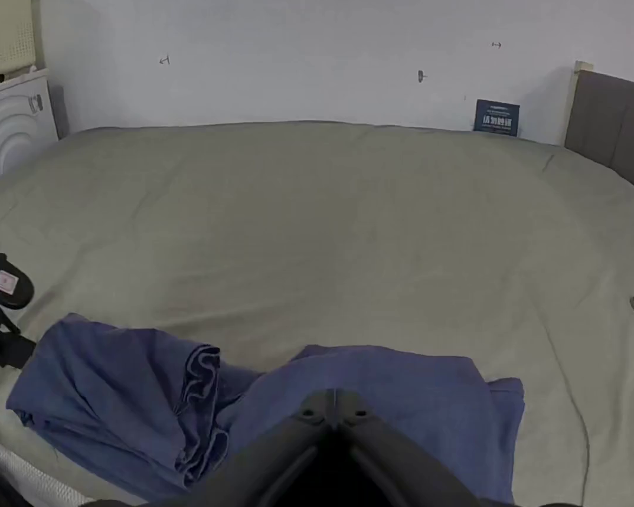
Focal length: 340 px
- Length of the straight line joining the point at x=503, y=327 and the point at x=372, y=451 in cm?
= 31.6
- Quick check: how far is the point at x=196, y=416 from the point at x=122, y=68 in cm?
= 144.0
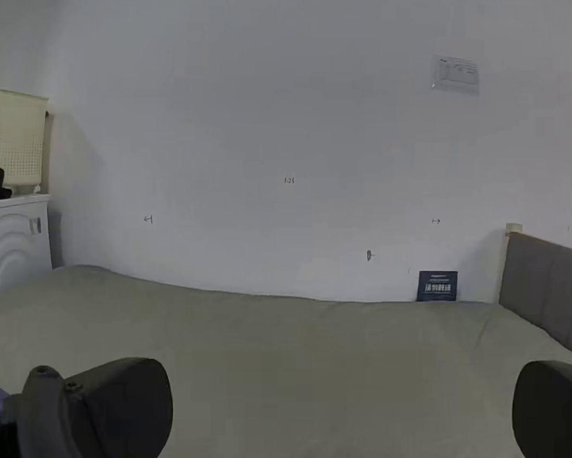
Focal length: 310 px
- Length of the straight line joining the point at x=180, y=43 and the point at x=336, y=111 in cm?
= 78.1
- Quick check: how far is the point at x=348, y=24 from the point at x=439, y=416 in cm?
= 136.3
